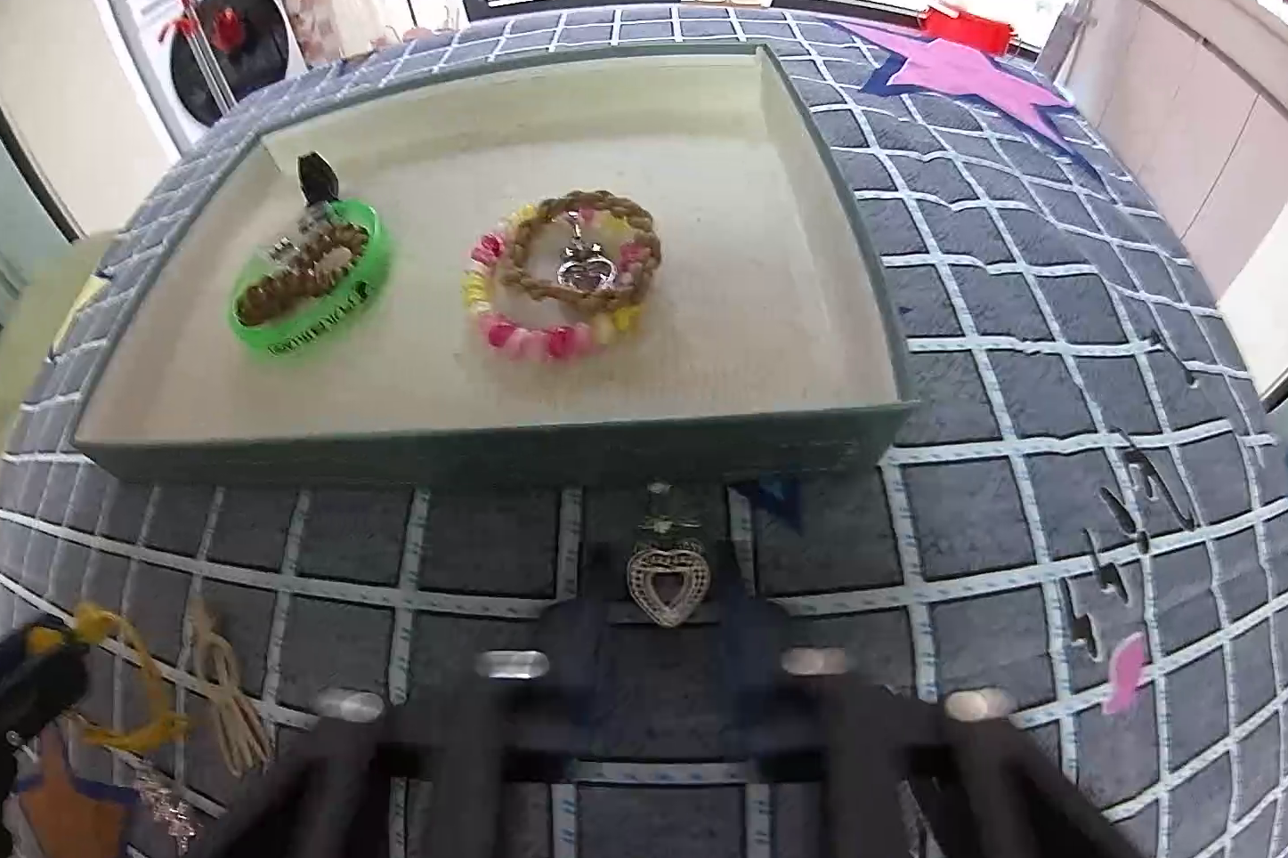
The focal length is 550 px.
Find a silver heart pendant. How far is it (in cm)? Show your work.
Pixel: (681, 561)
Edge pixels: (630, 591), (709, 582)
Apparent span = sqrt((709 - 630)^2 + (591 - 582)^2) = 80 px
Actual span ≈ 1.9 cm
Distance from the camera = focal length * actual span / apparent span = 550 * 1.9 / 80 = 13.1 cm
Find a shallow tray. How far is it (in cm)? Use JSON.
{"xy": [765, 356], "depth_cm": 15.9}
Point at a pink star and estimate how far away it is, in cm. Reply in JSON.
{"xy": [943, 67], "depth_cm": 28.7}
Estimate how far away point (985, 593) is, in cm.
11.9
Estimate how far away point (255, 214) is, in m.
0.224
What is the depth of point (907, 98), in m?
0.253
